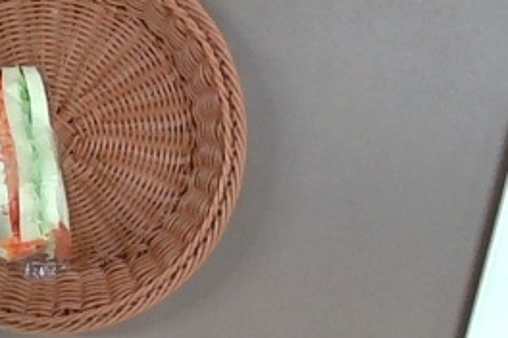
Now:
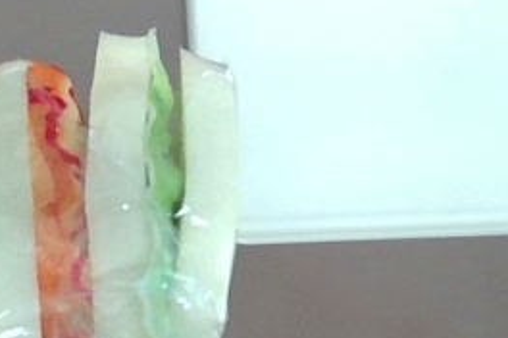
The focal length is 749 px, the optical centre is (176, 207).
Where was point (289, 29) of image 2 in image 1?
out of view
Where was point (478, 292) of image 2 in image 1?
out of view
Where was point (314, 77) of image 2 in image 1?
out of view
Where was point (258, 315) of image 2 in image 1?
out of view
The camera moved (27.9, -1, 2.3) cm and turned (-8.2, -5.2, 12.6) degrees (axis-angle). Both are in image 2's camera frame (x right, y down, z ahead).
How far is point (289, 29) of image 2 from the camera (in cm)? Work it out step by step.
Match in image 1: out of view, so can't triangulate
Depth by eye: about 53.3 cm
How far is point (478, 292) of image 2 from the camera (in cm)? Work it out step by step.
Match in image 1: out of view, so can't triangulate
Depth by eye: about 59.5 cm
